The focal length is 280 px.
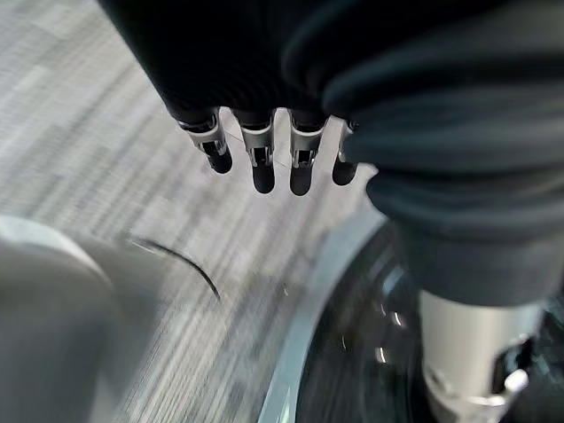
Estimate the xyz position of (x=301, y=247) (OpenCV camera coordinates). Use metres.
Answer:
(0.046, 0.084, 0.629)

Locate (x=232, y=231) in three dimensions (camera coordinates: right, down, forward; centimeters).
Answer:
(-10.8, 4.6, 61.0)

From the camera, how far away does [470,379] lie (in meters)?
0.072

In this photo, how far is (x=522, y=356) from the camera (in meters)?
0.067

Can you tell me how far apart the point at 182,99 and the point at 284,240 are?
0.545 metres

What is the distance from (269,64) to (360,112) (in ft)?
0.086

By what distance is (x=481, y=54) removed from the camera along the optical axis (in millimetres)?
45

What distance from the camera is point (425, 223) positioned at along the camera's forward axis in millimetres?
59

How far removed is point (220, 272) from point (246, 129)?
1.564 feet

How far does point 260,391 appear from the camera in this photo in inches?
20.48

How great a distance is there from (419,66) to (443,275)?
0.044 metres

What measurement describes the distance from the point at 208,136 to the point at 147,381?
21.21 inches

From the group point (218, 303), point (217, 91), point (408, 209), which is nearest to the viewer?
point (408, 209)

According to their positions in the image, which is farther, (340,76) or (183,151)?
(183,151)

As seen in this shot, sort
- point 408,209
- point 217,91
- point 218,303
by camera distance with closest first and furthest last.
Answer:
point 408,209 < point 217,91 < point 218,303

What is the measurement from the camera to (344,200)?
691mm

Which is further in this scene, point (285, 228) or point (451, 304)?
point (285, 228)

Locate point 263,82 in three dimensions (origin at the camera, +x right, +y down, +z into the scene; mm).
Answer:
(-5, -36, 80)

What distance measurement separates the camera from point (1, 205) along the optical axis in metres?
0.515

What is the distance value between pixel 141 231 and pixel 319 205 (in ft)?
1.287

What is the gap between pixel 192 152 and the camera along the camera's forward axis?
0.637 m

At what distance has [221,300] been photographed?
559 millimetres

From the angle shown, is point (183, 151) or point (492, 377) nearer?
point (492, 377)
